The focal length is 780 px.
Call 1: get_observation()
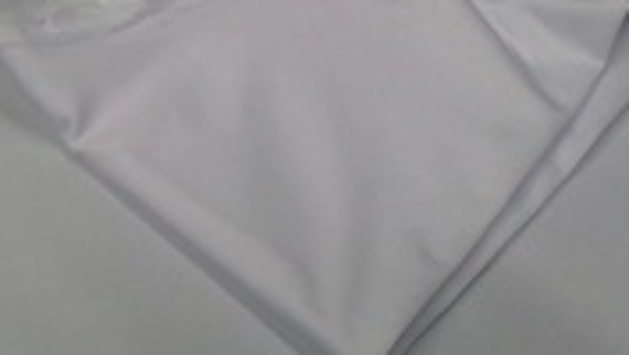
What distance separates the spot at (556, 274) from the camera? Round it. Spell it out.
twenty-four centimetres
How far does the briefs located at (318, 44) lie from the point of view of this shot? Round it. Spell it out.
twenty-eight centimetres
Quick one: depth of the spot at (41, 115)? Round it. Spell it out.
twenty-seven centimetres
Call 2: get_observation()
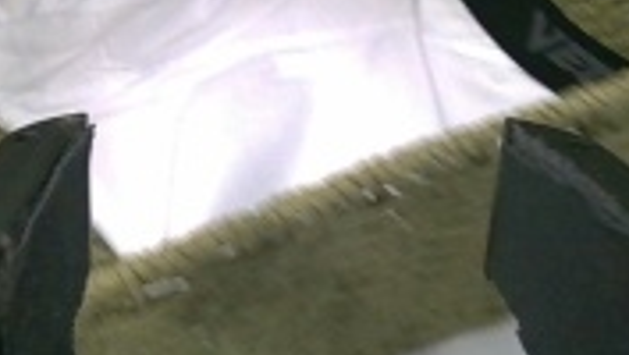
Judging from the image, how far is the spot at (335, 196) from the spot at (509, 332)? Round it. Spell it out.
fourteen centimetres
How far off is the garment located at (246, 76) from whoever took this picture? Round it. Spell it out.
thirty-two centimetres
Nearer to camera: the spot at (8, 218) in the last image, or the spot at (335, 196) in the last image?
the spot at (8, 218) in the last image
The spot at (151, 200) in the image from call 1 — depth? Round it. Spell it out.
twenty-four centimetres
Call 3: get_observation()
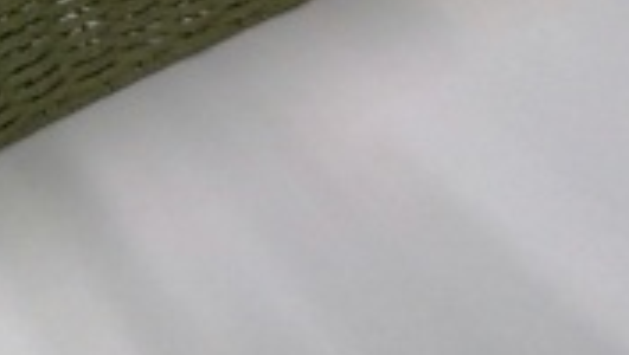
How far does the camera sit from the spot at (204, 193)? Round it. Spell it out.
thirty-one centimetres
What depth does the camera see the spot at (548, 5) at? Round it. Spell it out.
thirty-nine centimetres
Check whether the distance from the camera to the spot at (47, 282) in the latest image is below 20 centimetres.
nope
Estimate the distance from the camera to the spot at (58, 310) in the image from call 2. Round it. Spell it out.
nine centimetres
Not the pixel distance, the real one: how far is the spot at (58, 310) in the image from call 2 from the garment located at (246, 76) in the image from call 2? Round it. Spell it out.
twenty-four centimetres
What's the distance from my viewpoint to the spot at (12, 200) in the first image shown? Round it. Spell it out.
twenty-five centimetres
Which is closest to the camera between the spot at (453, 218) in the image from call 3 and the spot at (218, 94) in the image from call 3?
the spot at (453, 218) in the image from call 3
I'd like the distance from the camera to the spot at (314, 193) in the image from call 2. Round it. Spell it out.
sixteen centimetres
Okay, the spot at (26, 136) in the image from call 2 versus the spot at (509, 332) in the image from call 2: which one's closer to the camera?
the spot at (26, 136) in the image from call 2
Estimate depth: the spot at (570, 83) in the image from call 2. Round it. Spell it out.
thirty centimetres
